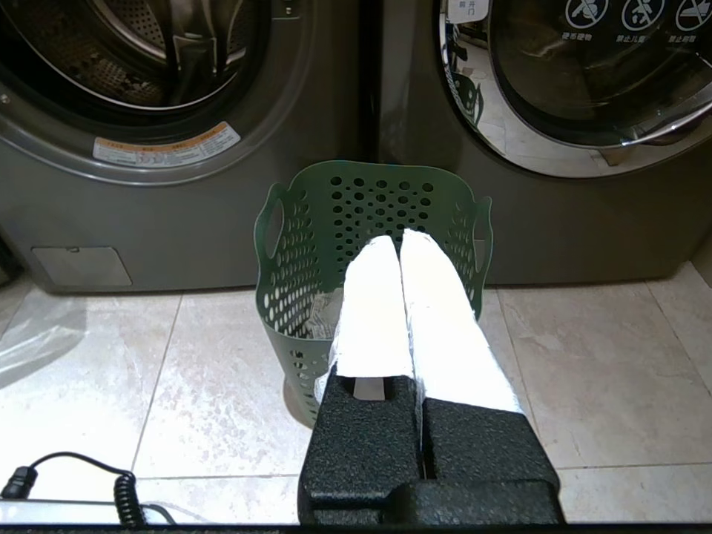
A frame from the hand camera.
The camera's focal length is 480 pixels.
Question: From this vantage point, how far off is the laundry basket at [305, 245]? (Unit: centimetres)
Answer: Approx. 86 centimetres

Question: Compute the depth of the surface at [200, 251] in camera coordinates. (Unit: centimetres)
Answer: Approx. 96 centimetres

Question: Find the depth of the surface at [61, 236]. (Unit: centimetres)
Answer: Approx. 91 centimetres

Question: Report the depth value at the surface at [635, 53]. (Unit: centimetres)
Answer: Approx. 70 centimetres

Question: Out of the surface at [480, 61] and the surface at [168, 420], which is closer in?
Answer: The surface at [480, 61]

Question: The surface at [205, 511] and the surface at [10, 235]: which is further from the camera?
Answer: The surface at [10, 235]

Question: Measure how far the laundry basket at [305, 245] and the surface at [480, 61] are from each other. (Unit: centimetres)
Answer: Approx. 41 centimetres

